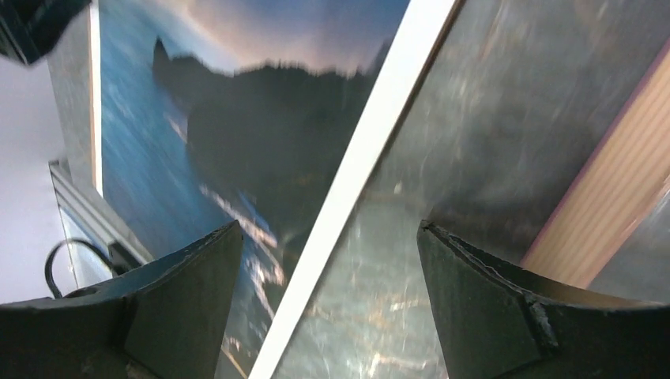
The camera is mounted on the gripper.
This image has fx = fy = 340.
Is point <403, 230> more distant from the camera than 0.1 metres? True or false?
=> true
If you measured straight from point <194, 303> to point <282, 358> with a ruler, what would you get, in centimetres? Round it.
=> Approximately 19 centimetres.
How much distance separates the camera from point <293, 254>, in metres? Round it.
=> 0.21 metres.
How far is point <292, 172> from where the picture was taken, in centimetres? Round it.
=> Depth: 19 centimetres.
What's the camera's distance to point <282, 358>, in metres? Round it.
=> 0.26 metres.
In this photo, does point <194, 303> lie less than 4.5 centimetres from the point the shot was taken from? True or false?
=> false
